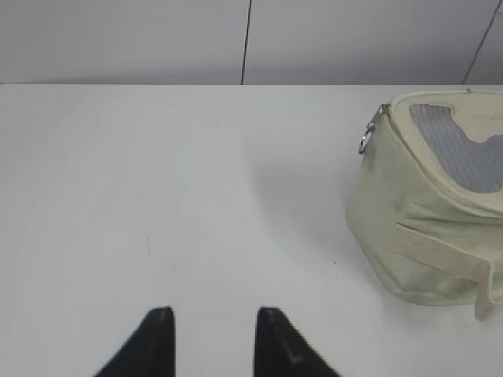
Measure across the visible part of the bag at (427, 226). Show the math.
Actual size ≈ 17.0 cm
Opposite edges: (427, 92), (427, 305)
Size in pixels = 305 − 92 = 213 px
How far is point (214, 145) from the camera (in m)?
0.530
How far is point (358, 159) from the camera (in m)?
0.525
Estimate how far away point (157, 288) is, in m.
0.388
